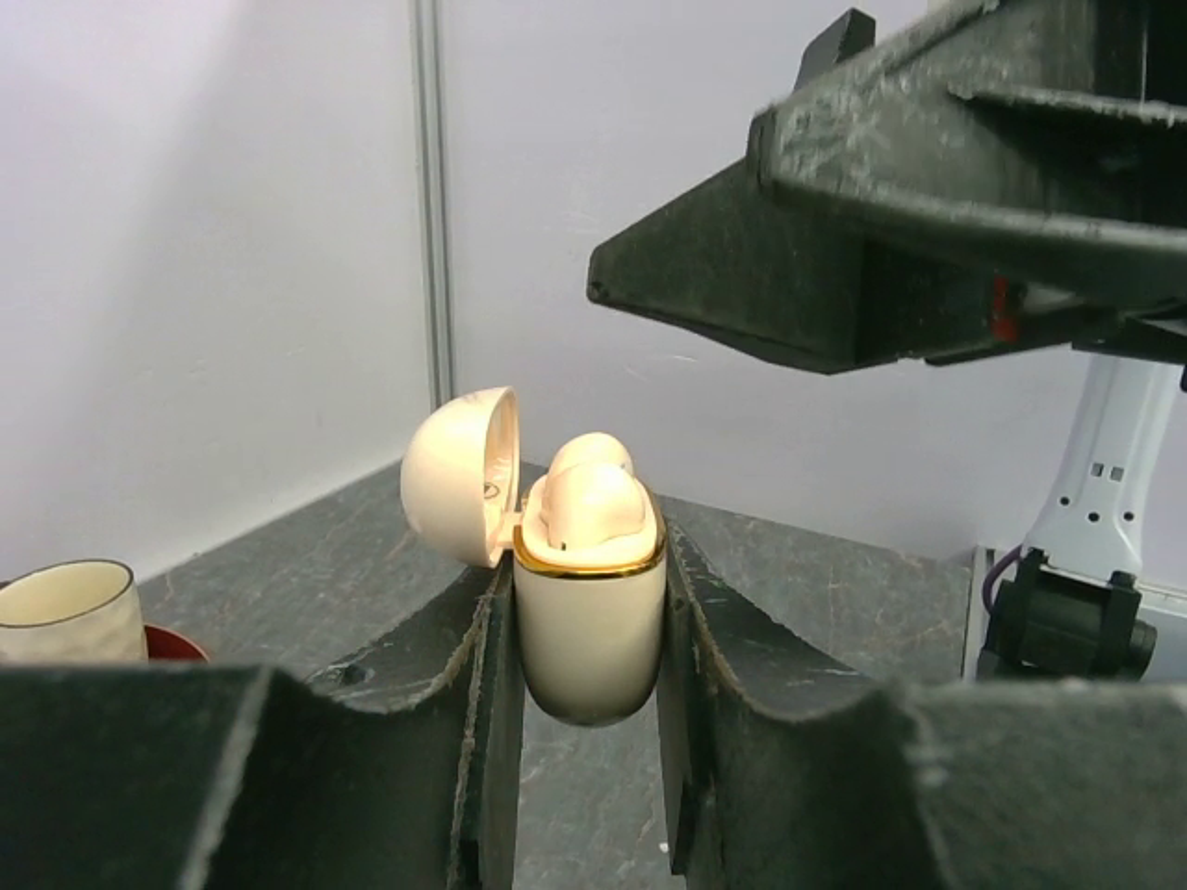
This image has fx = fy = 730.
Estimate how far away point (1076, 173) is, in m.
0.115
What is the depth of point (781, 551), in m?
0.780
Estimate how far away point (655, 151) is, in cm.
82.1
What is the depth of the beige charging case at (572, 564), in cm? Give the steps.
True span ≈ 4.9 cm
Opposite edges: (455, 400), (653, 677)
Apparent span = √((653 − 455)² + (677 − 400)²) = 340 px
Distance from the camera = focal length × true span / apparent span = 730 × 4.9 / 340 = 10.5 cm
